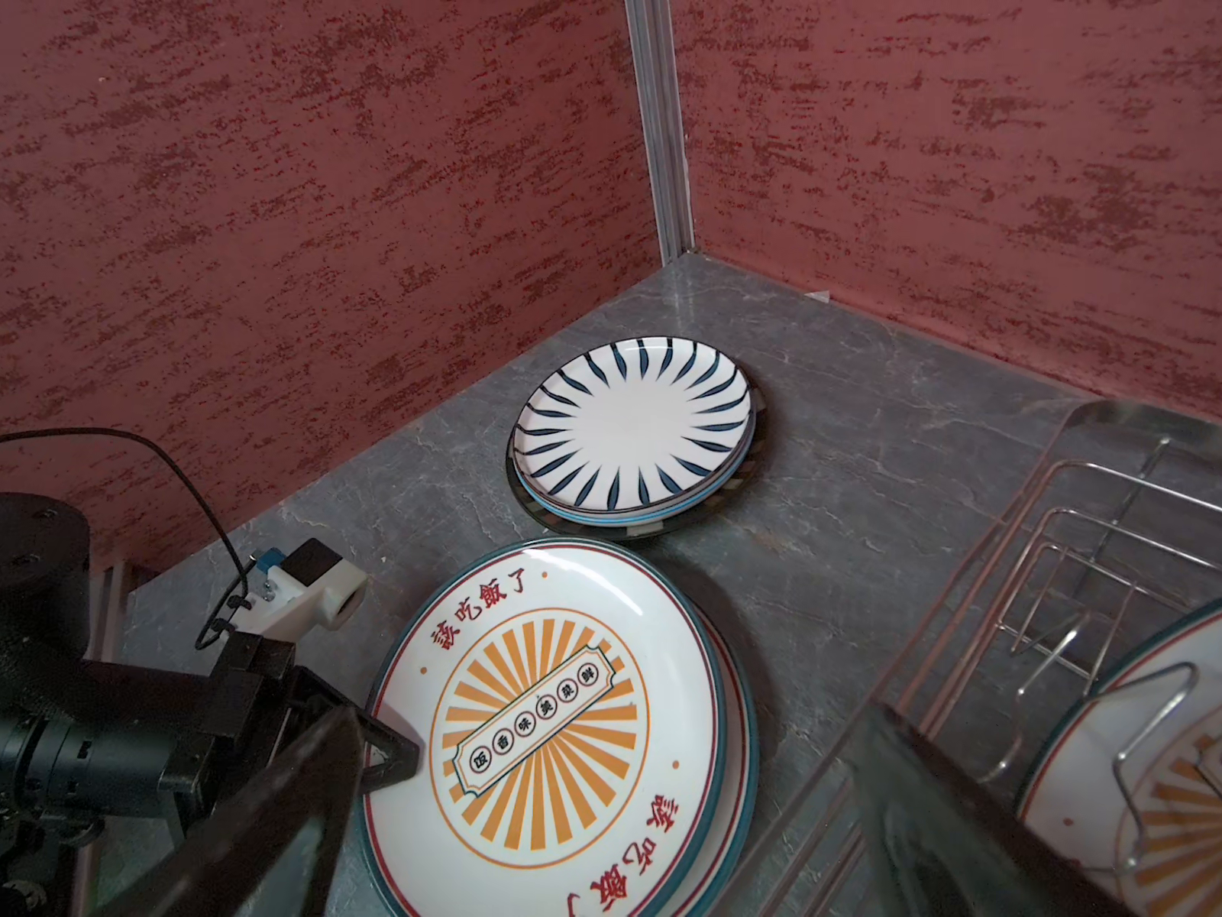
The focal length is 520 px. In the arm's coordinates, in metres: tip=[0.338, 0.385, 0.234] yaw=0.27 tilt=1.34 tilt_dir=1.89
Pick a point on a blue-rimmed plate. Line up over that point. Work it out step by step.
Blue-rimmed plate: pixel (549, 679)
Where the gripper would land: below the image
Error right in the image ≈ -0.074 m
Error up in the image ≈ 0.113 m
Image right, in the arm's axes = (cos(yaw), sin(yaw)) = (cos(0.27), sin(0.27)) = (0.964, 0.267)
Image up, in the arm's axes = (-sin(yaw), cos(yaw)) = (-0.267, 0.964)
Move = error right × image right + error up × image up = -0.074 × (0.964, 0.267) + 0.113 × (-0.267, 0.964) = (-0.102, 0.089) m
Target = tip + move = (0.338, 0.385) + (-0.102, 0.089) = (0.236, 0.474) m
Length of the move = √((-0.102)² + 0.089²) = 0.135 m
Lined up to begin with (within 0.02 m)? 0.135 ≥ 0.02, so no
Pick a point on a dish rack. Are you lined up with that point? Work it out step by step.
Dish rack: pixel (1068, 594)
Where the gripper would land: below the image
Error right in the image ≈ 0.231 m
Error up in the image ≈ 0.131 m
Image right, in the arm's axes = (cos(yaw), sin(yaw)) = (cos(0.27), sin(0.27)) = (0.964, 0.267)
Image up, in the arm's axes = (-sin(yaw), cos(yaw)) = (-0.267, 0.964)
Move = error right × image right + error up × image up = 0.231 × (0.964, 0.267) + 0.131 × (-0.267, 0.964) = (0.188, 0.188) m
Target = tip + move = (0.338, 0.385) + (0.188, 0.188) = (0.526, 0.573) m
Length of the move = √(0.188² + 0.188²) = 0.266 m
Lined up (within 0.02 m)? 0.266 ≥ 0.02, so no
